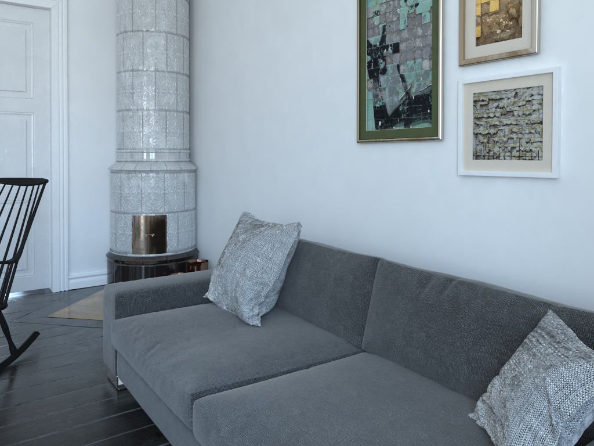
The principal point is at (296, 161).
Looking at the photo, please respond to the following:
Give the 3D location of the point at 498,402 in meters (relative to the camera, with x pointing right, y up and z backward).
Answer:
(0.52, -0.61, -1.31)

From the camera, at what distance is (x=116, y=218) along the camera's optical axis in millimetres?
4129

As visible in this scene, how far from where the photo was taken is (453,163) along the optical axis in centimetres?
224

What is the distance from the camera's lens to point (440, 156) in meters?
2.30

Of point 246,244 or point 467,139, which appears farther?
point 246,244

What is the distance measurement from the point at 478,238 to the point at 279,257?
35.1 inches

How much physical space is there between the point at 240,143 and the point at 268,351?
204cm

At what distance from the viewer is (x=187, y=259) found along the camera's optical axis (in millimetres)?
4228

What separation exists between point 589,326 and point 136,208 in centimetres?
336

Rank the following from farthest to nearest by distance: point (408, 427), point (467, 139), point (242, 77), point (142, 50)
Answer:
point (142, 50)
point (242, 77)
point (467, 139)
point (408, 427)

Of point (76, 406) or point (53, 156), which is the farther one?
point (53, 156)

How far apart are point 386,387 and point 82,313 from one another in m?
2.74

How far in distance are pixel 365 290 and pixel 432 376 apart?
1.50 feet

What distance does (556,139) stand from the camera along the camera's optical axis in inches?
72.5

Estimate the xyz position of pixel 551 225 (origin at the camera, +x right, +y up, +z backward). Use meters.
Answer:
(0.94, -0.23, -1.88)

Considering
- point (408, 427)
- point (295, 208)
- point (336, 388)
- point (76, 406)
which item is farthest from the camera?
point (295, 208)

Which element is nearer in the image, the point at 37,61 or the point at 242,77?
the point at 242,77

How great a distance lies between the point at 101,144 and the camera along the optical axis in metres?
4.48

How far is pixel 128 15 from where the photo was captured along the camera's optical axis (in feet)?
13.5

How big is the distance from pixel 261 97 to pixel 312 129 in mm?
643

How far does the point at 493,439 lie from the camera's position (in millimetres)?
1339

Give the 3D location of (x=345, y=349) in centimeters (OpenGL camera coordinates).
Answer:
(20, -77, -208)

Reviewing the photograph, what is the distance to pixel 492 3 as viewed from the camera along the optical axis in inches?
81.6
